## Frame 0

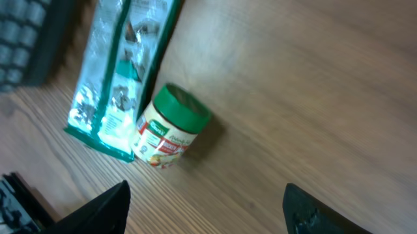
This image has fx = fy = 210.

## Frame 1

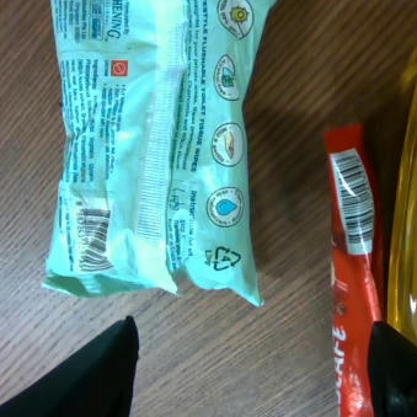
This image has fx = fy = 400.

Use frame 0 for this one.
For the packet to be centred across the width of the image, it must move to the right.
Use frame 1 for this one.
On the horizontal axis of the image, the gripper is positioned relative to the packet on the left.
